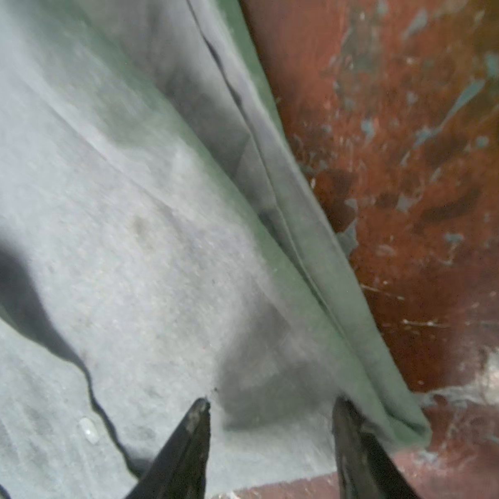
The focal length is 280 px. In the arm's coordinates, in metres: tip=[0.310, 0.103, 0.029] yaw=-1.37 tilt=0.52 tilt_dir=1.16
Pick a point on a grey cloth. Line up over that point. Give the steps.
Grey cloth: at (141, 276)
Going straight down, the gripper lands at: (280, 387)
Offset right in the picture: about -0.050 m
Offset up in the picture: about 0.040 m
Picture right, in the arm's axes = (cos(yaw), sin(yaw)) = (cos(-1.37), sin(-1.37)) = (0.199, -0.980)
Picture up, in the arm's axes = (-sin(yaw), cos(yaw)) = (0.980, 0.199)
Move = offset right * picture right + offset up * picture up = -0.050 * (0.199, -0.980) + 0.040 * (0.980, 0.199) = (0.029, 0.057) m
New position = tip + move = (0.310, 0.103) + (0.029, 0.057) = (0.339, 0.160) m
Distance to move = sqrt(0.029^2 + 0.057^2) = 0.064 m
Lined up already (within 0.02 m)? 0.064 >= 0.02, so no
